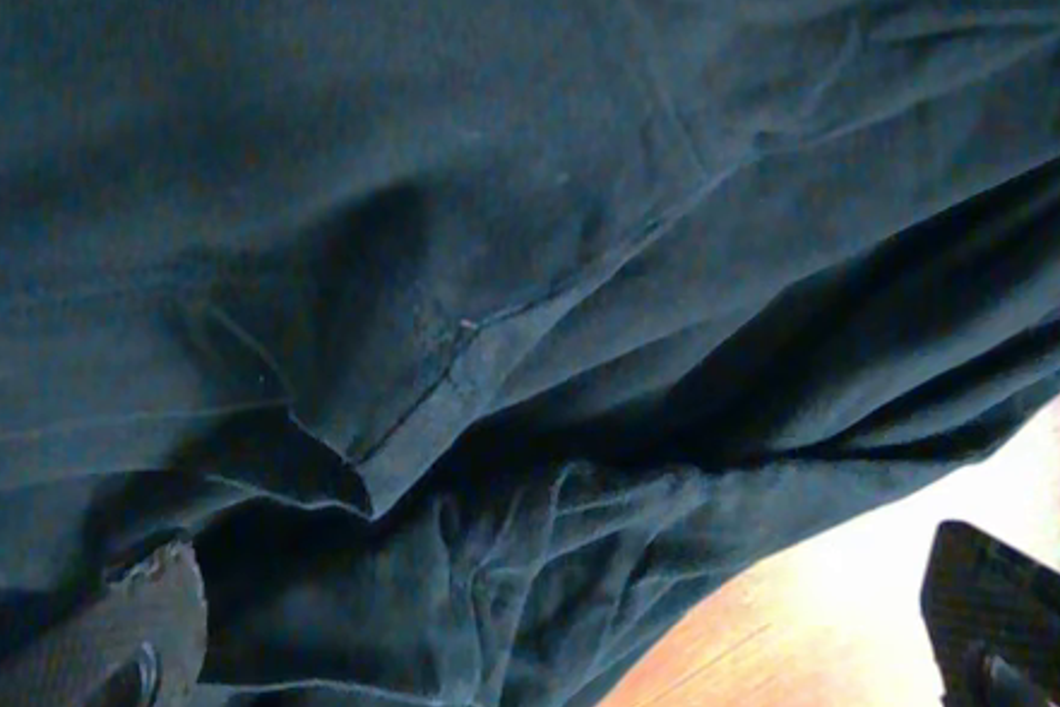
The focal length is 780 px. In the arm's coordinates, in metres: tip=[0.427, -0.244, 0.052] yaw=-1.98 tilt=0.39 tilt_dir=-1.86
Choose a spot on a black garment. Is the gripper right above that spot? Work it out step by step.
Black garment: at (453, 251)
Spot straight below the gripper: (471, 399)
Offset right in the picture ≈ 0.001 m
Offset up in the picture ≈ 0.022 m
Picture right, in the arm's axes = (cos(yaw), sin(yaw)) = (cos(-1.98), sin(-1.98)) = (-0.398, -0.917)
Picture up, in the arm's axes = (-sin(yaw), cos(yaw)) = (0.917, -0.398)
Move = offset right × picture right + offset up × picture up = 0.001 × (-0.398, -0.917) + 0.022 × (0.917, -0.398) = (0.020, -0.010) m
Goal = tip + move = (0.427, -0.244) + (0.020, -0.010) = (0.447, -0.254) m
Distance to move = √(0.020² + (-0.010)²) = 0.022 m
Lined up (within 0.02 m)? 0.022 ≥ 0.02, so no
